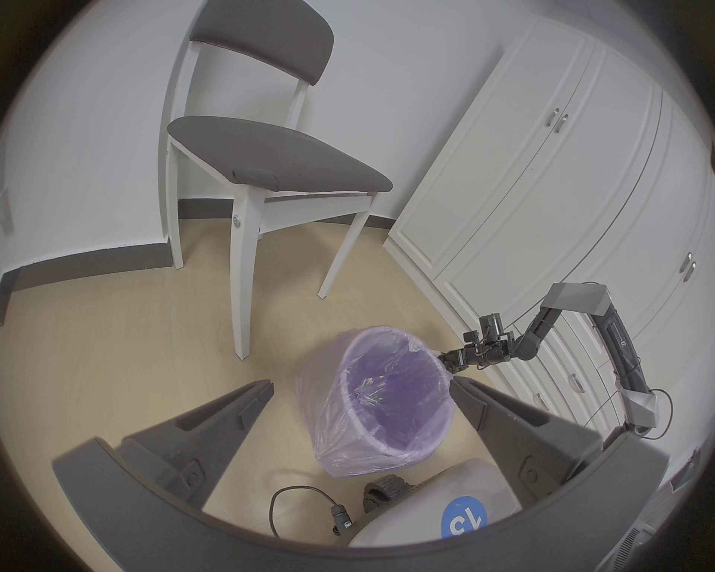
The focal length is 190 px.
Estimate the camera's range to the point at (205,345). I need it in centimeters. Close to 38.6 centimeters.
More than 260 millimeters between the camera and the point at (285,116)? Yes
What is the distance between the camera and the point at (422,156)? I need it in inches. The point at (422,156) sits about 40.2 inches away.
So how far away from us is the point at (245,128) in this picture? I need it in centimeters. 25.8 centimeters, roughly.
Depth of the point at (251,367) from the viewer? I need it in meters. Roughly 0.412 meters.
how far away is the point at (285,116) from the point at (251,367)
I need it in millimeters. About 844 millimeters apart.
